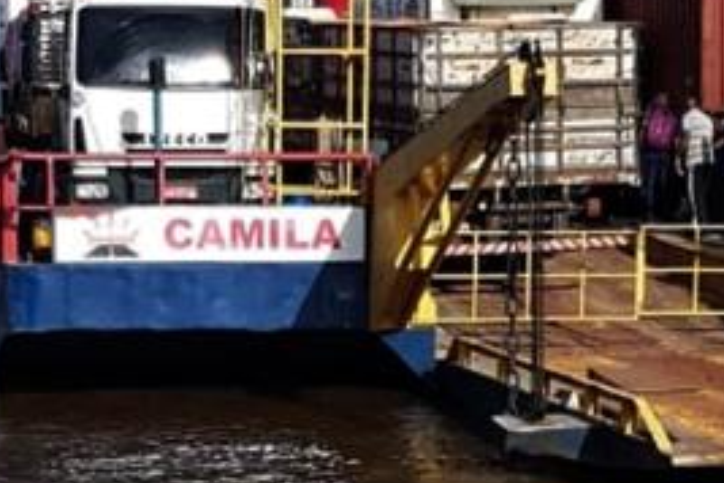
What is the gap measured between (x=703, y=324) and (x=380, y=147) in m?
4.37

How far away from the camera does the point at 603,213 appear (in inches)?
766

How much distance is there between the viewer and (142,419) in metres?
15.9

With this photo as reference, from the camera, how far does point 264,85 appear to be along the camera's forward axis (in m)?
17.1

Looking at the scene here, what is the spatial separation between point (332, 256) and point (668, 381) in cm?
298

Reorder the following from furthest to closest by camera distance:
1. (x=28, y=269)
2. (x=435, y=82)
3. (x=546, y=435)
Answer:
1. (x=435, y=82)
2. (x=28, y=269)
3. (x=546, y=435)

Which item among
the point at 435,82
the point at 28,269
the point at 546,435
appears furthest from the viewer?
the point at 435,82

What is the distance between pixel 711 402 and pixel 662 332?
3.01m

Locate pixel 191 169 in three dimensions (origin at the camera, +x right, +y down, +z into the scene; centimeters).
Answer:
(-137, -58, 1687)

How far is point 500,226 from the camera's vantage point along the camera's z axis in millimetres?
17847

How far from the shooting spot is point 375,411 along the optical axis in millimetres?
16153

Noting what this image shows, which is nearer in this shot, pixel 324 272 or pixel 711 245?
pixel 324 272

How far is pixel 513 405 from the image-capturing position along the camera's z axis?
12.6m

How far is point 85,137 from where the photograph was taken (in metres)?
16.8

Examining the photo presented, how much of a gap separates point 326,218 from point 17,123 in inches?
196

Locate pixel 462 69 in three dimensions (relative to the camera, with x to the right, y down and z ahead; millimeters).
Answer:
(863, -1480, 18008)

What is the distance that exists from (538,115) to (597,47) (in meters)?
5.64

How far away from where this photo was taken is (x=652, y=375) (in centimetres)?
1394

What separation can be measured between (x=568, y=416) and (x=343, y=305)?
346cm

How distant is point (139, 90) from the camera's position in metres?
16.9

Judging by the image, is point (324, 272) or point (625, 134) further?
point (625, 134)

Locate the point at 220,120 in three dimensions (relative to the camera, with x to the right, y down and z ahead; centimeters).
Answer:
(-114, -98, 1699)
